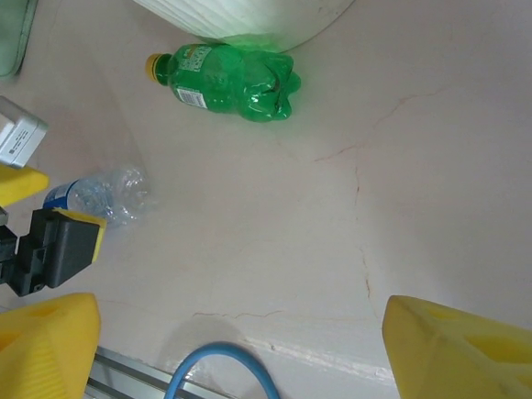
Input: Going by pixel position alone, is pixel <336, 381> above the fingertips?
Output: No.
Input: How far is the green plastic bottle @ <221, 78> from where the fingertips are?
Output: The green plastic bottle @ <221, 78> is 0.238 m away.
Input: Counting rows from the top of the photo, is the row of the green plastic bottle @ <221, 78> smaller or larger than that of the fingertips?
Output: The row number is smaller for the green plastic bottle @ <221, 78>.
